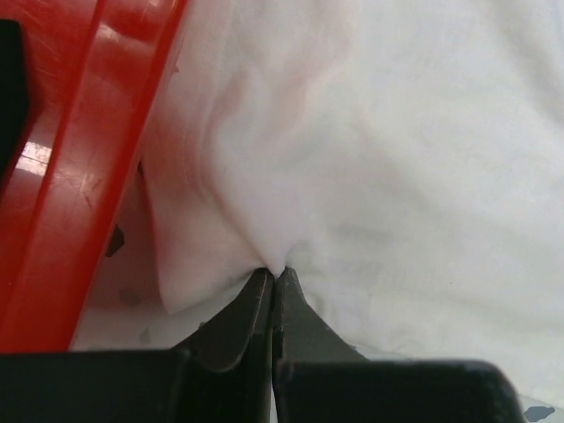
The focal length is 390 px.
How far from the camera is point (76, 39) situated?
0.431ft

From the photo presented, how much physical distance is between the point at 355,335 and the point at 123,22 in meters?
0.155

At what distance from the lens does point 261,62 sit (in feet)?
0.472

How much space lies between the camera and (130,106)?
0.082 metres

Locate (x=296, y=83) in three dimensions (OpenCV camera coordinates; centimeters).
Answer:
(0.6, -4.9, 14.7)

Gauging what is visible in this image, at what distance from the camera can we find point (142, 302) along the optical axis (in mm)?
164

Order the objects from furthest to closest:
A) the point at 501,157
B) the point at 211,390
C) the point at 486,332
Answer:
the point at 486,332 > the point at 501,157 > the point at 211,390

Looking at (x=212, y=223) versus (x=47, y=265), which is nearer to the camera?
(x=47, y=265)

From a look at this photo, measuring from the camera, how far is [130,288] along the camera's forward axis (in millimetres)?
162

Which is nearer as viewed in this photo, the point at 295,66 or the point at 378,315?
the point at 295,66

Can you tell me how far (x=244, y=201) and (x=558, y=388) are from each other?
0.673 feet

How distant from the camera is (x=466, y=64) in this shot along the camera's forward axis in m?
0.156

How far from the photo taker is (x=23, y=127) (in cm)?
13.6

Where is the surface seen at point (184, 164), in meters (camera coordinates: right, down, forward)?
(-0.037, -0.018, 0.148)

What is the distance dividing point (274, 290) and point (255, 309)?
23mm

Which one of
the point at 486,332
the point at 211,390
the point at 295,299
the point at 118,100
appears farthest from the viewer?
the point at 486,332

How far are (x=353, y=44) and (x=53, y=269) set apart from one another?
0.411 feet

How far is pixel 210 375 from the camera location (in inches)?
1.63

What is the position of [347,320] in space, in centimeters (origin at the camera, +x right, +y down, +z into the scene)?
(3.0, 5.0, 17.8)

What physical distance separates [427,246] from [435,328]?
43mm

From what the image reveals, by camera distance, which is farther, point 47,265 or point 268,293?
point 268,293

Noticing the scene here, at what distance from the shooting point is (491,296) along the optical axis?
7.27 inches

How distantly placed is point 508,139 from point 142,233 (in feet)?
0.530
